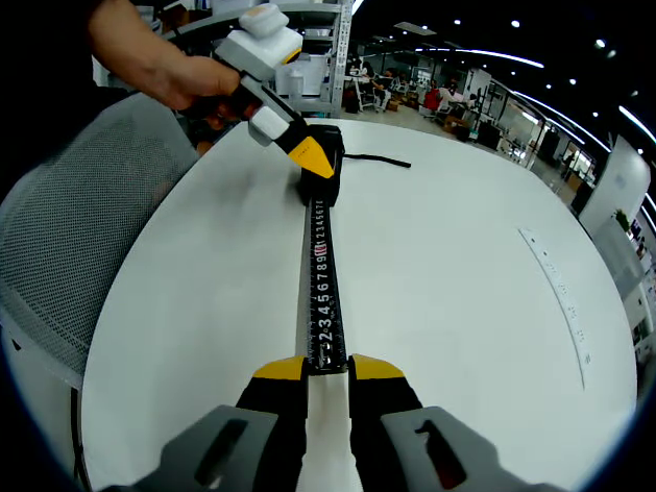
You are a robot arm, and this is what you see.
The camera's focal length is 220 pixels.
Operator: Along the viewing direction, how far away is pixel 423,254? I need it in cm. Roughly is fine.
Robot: The depth is 21 cm.
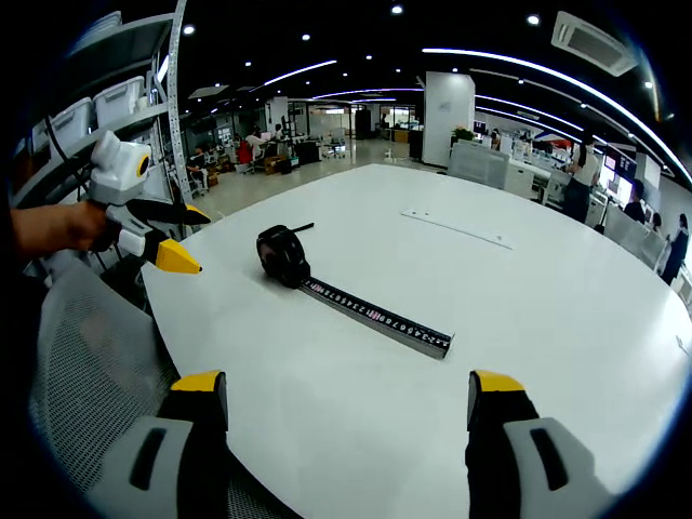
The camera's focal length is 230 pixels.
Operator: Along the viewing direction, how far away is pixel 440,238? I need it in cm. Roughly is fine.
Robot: The depth is 47 cm.
